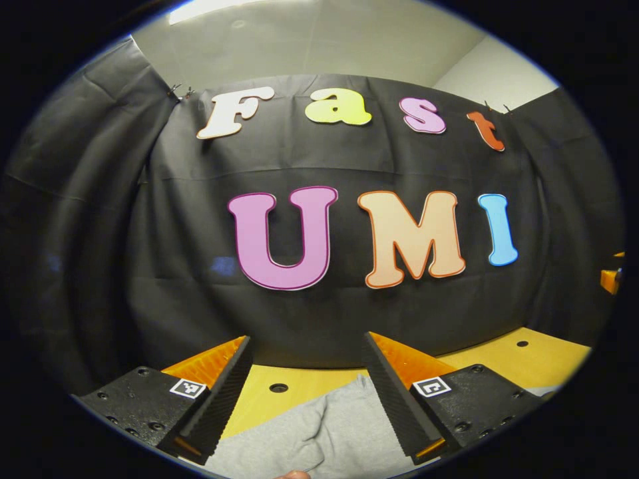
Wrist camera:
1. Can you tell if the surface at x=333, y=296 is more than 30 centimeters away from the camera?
Yes
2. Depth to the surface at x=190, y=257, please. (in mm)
572 millimeters
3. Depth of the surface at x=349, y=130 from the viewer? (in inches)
24.4 inches
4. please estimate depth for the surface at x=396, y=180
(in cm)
60.0 centimeters
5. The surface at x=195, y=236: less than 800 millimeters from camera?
Yes
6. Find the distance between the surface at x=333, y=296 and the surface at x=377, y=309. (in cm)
13.5 centimeters
